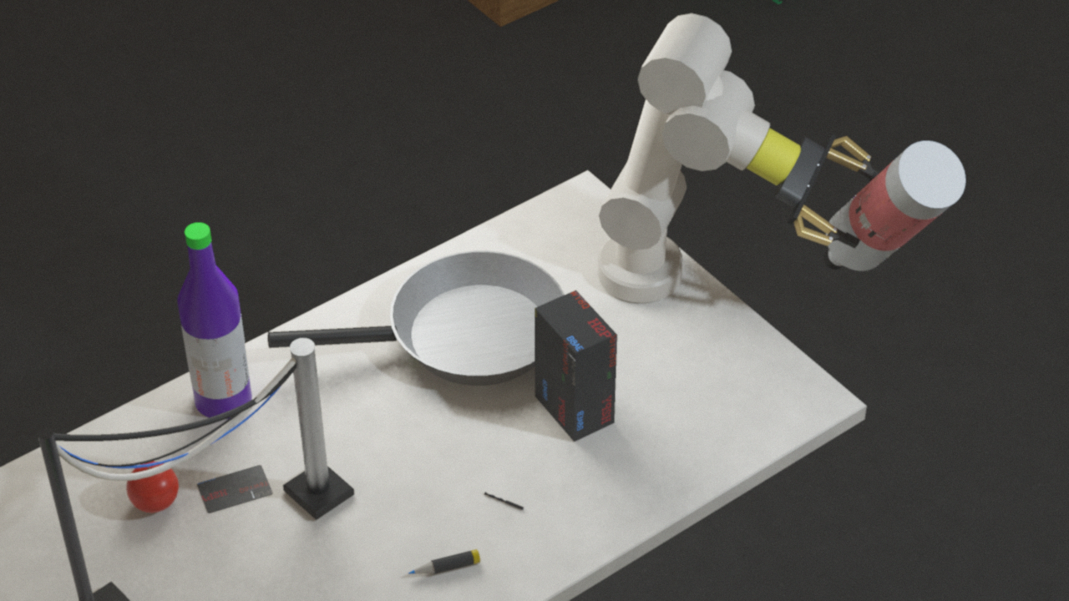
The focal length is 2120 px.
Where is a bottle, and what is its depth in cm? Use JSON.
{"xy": [212, 330], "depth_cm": 266.0}
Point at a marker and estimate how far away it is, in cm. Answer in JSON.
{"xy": [449, 563], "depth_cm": 258.3}
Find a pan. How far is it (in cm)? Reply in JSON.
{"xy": [458, 317], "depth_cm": 290.3}
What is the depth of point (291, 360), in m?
2.50
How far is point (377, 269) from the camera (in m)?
4.19
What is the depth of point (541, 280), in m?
2.91
